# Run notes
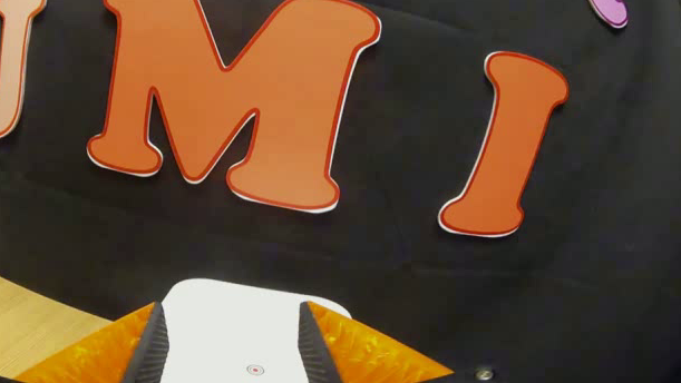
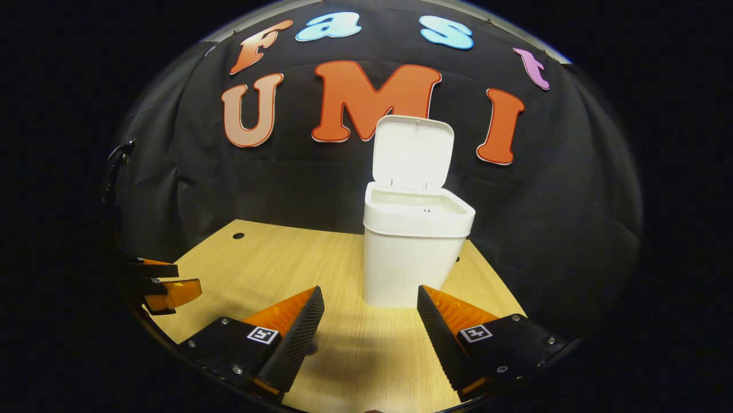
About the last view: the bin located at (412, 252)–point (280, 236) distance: 53.7cm
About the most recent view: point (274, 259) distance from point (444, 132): 63.0cm
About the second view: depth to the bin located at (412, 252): 30.1cm
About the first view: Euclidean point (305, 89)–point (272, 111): 4.9cm
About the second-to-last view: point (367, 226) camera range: 46.6cm
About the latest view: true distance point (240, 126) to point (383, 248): 65.1cm
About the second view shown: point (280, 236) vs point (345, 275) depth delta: 15.5cm
